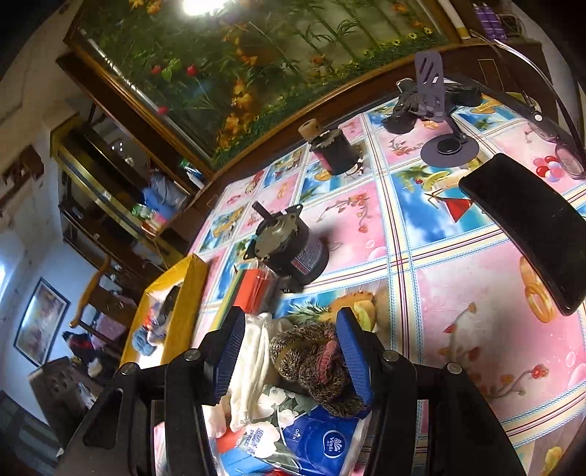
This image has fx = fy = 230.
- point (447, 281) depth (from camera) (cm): 13.8
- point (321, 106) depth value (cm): 101.0
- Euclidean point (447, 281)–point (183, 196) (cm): 188.4
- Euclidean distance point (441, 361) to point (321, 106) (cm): 124.0
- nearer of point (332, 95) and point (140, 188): point (332, 95)
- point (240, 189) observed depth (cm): 64.7
